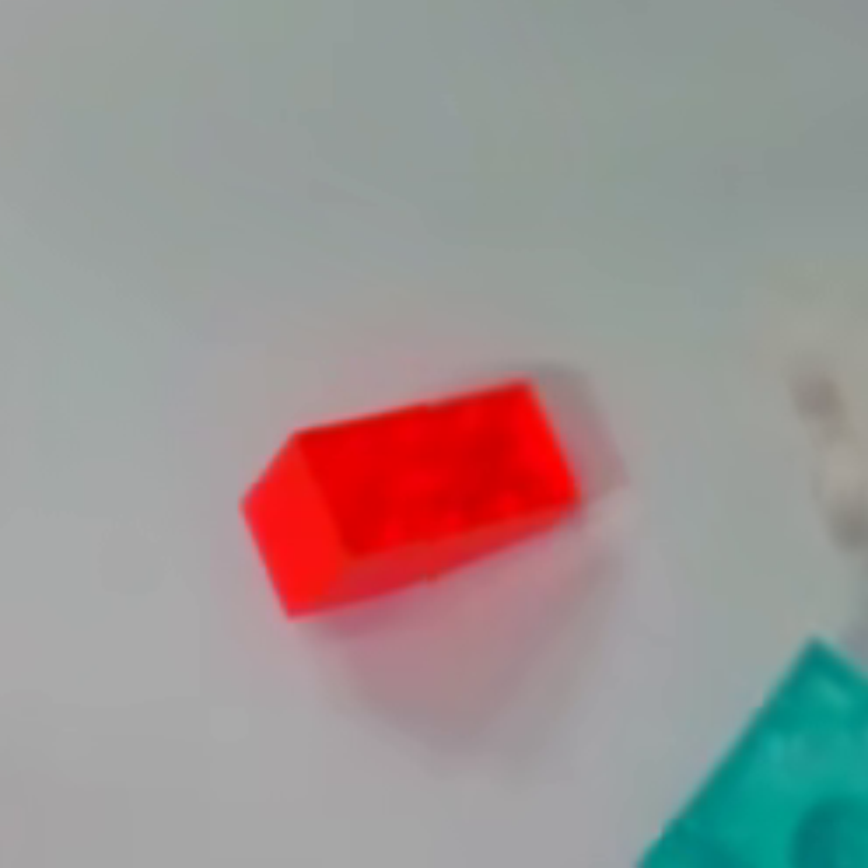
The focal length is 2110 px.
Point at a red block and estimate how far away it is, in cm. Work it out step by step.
Location: (393, 498)
Endpoints: (261, 541), (555, 437)
Apparent size = √((555 − 261)² + (541 − 437)²) = 312 px
True size ≈ 3.5 cm
Distance = focal length × true size / apparent size = 2110 × 3.5 / 312 = 23.7 cm
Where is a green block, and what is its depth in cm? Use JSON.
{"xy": [852, 855], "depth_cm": 22.2}
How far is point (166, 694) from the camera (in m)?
0.244
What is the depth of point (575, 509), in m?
0.242
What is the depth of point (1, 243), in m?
0.264
